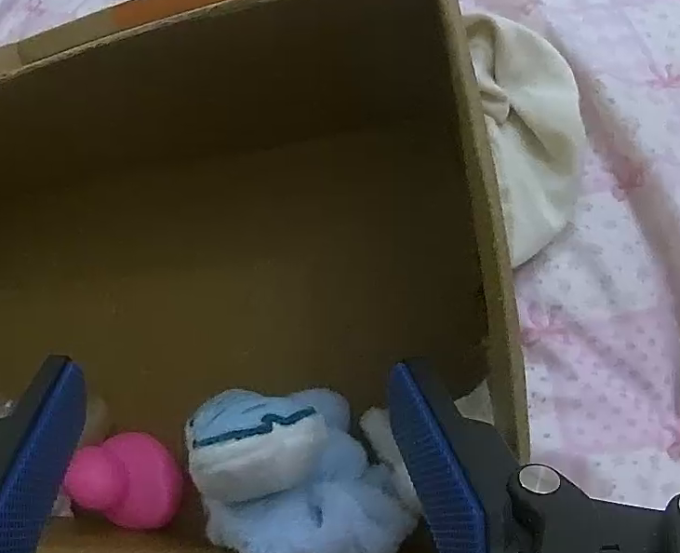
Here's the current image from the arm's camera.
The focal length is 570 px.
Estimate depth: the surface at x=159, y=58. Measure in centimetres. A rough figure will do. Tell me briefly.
17 centimetres.

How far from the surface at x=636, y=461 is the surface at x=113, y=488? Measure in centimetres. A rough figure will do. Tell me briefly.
Somewhere around 22 centimetres.

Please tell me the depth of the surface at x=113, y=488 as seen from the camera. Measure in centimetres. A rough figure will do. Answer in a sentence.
The surface at x=113, y=488 sits about 21 centimetres away.

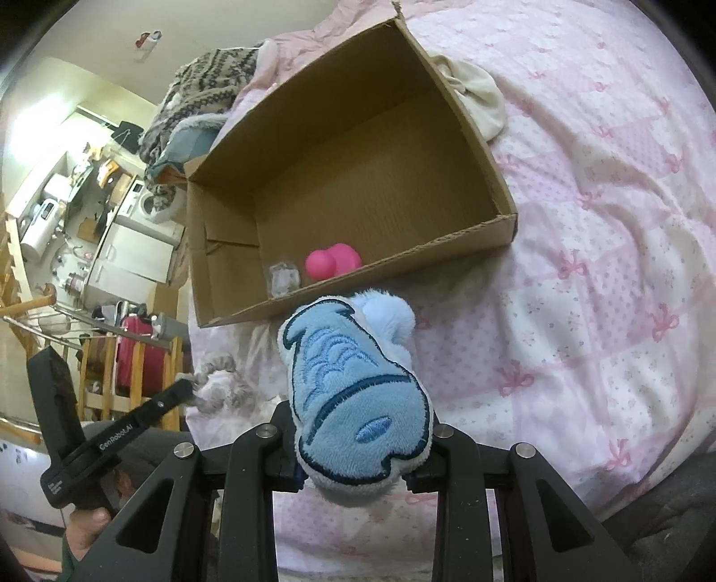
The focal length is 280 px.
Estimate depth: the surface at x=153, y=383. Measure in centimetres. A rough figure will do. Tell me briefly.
136 centimetres.

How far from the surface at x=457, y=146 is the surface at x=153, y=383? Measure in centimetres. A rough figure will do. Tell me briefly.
Somewhere around 189 centimetres.

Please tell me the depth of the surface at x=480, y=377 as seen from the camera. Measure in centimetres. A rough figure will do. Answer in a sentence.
The surface at x=480, y=377 sits about 17 centimetres away.

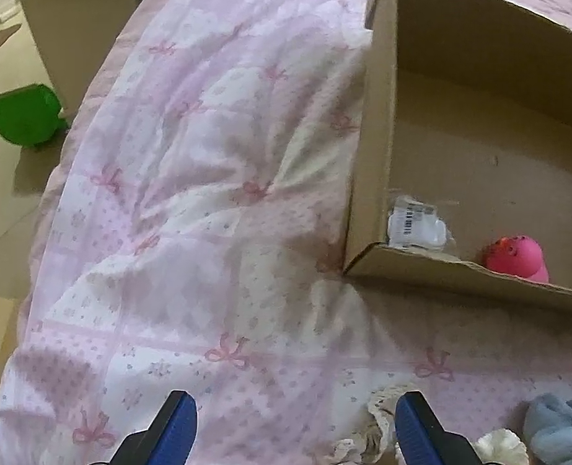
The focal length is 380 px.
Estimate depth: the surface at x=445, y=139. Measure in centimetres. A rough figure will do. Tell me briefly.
27 centimetres.

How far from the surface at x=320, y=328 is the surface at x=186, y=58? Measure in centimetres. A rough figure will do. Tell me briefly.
Somewhere around 26 centimetres.

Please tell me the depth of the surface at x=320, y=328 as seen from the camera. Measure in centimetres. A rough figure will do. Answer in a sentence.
The surface at x=320, y=328 sits about 21 centimetres away.

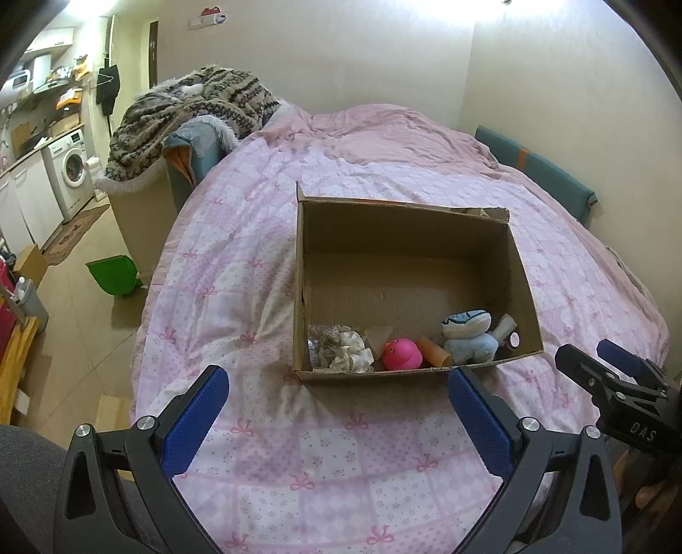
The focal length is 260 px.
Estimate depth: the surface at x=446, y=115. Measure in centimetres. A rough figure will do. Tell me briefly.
150 centimetres.

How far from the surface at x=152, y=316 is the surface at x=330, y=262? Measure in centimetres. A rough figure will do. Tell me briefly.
Somewhere around 26 centimetres.

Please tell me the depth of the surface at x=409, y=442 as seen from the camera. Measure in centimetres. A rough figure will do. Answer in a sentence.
The surface at x=409, y=442 sits about 24 centimetres away.

